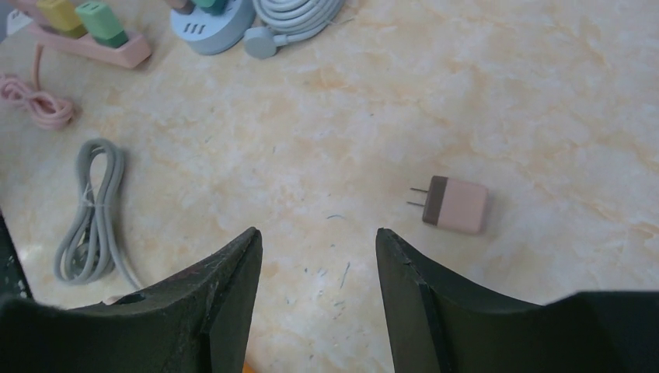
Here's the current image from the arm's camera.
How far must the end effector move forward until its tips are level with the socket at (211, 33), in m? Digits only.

0.316

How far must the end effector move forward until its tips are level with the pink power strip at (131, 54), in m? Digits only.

0.338

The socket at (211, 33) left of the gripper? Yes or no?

Yes

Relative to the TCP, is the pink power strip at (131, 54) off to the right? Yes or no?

No

